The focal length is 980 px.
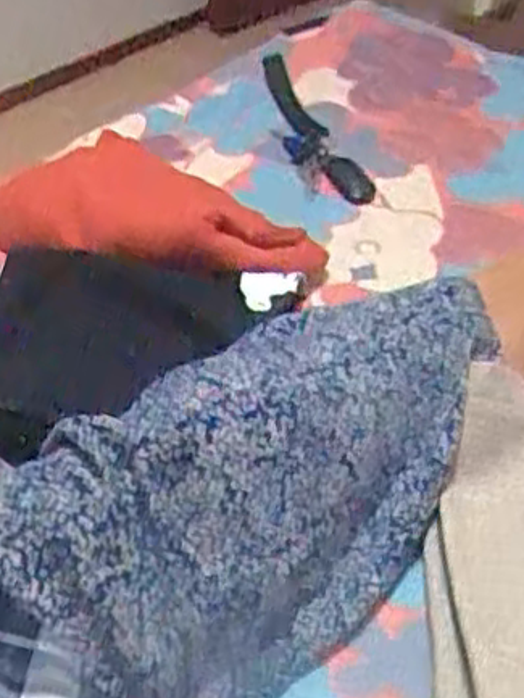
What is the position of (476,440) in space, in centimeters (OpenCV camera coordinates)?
(12.8, 5.5, 59.1)

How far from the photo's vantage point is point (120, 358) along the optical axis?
0.639 metres

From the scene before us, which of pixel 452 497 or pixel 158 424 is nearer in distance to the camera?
pixel 158 424

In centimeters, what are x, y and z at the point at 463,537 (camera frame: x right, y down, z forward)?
(11.7, 10.9, 56.5)

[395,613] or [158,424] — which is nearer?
[158,424]

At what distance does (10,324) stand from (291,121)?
0.383m

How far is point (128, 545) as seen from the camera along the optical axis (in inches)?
18.18

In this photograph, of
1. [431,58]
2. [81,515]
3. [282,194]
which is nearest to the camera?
[81,515]

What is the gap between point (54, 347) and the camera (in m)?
0.663

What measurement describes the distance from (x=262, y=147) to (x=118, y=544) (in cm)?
54.1

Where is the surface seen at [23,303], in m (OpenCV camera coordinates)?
(-0.168, -0.032, 0.691)

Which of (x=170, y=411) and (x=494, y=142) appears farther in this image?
(x=494, y=142)

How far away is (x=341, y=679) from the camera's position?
1.696ft

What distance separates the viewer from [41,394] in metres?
0.630

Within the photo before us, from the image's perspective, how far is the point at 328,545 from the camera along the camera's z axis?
53.0 centimetres

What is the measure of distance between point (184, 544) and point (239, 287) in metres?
0.256

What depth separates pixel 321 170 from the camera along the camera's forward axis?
2.908 feet

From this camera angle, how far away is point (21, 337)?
2.207ft

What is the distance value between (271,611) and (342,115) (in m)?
0.589

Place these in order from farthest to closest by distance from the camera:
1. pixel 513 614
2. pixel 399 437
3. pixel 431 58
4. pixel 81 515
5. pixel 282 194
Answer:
pixel 431 58, pixel 282 194, pixel 399 437, pixel 513 614, pixel 81 515

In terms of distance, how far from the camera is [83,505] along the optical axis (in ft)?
1.538

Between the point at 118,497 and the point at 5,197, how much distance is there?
0.439 meters

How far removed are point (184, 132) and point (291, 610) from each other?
565 millimetres
